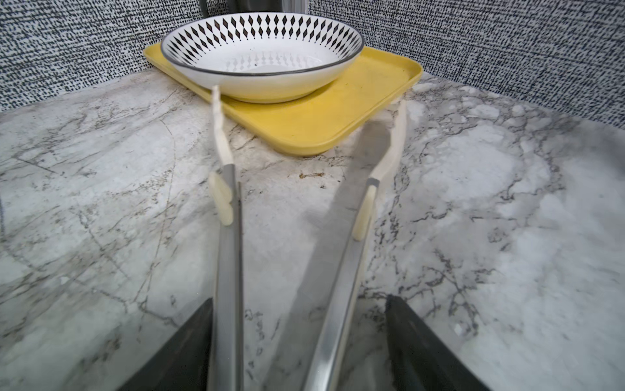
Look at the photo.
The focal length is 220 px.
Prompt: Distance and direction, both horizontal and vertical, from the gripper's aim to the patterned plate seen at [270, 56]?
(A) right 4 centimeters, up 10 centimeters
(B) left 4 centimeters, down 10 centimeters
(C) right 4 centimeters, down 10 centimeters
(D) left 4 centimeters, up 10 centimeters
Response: D

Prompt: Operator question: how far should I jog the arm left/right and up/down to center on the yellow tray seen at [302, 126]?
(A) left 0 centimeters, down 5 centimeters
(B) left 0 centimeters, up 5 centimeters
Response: B

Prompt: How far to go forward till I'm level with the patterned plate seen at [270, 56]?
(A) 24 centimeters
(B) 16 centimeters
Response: A

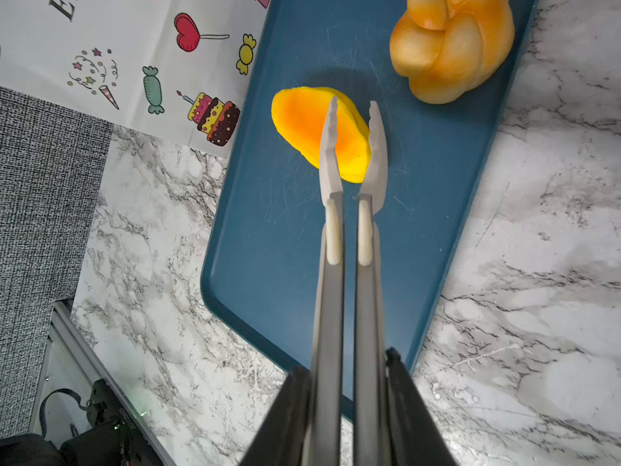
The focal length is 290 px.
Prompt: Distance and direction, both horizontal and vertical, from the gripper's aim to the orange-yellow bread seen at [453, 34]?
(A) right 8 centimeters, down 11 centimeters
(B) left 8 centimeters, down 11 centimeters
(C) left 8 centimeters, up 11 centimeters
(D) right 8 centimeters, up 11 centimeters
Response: D

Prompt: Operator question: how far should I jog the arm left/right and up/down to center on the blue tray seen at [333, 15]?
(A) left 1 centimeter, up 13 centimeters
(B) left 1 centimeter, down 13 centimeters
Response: A

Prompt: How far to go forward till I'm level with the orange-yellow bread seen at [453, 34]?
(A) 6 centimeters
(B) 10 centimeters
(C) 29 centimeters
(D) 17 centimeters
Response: D

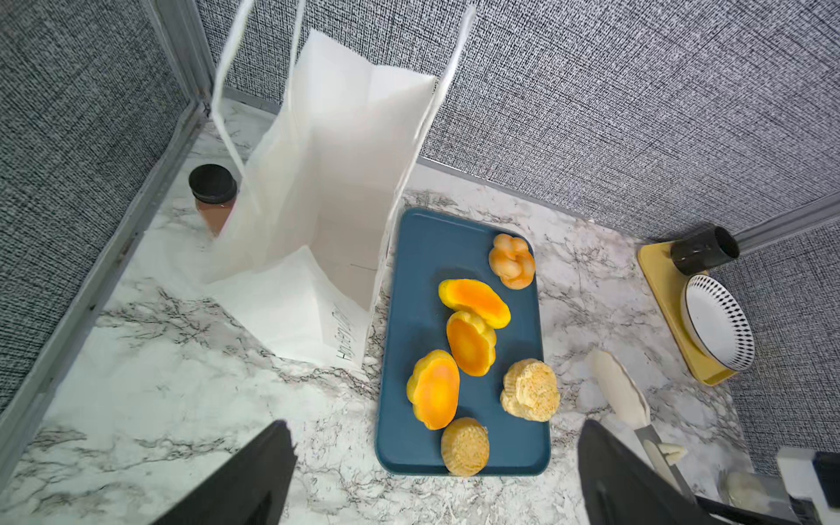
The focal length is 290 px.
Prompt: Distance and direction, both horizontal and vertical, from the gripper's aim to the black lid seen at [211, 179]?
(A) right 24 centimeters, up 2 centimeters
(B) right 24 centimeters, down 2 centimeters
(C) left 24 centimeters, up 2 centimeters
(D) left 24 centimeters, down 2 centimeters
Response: C

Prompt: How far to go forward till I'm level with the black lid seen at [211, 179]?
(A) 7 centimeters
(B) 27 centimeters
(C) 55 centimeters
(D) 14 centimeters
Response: B

